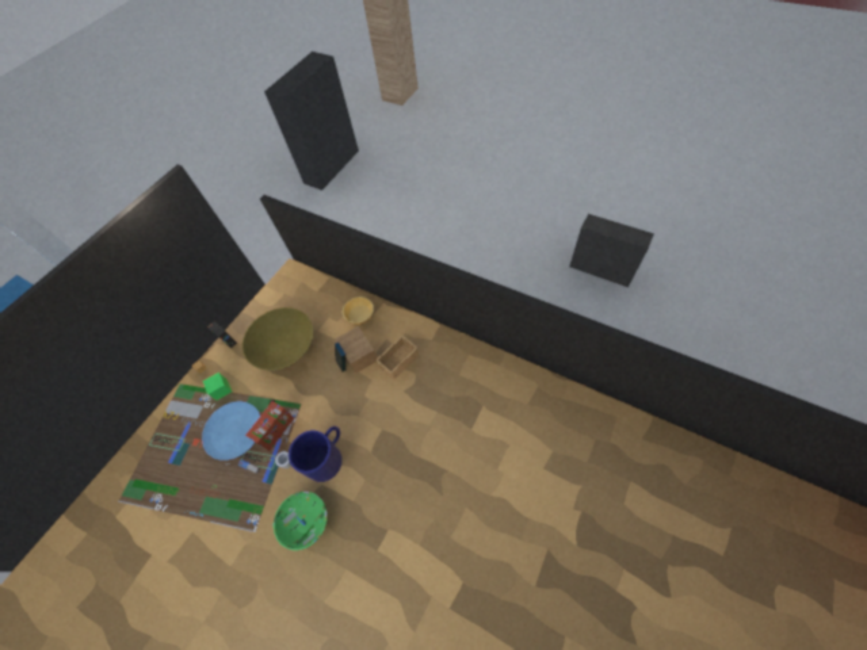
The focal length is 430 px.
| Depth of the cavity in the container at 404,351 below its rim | 38 millimetres |
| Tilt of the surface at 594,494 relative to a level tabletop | 0 deg |
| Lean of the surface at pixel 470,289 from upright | 1 deg |
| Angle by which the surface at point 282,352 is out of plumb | 89 deg |
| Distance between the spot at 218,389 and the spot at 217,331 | 157 millimetres |
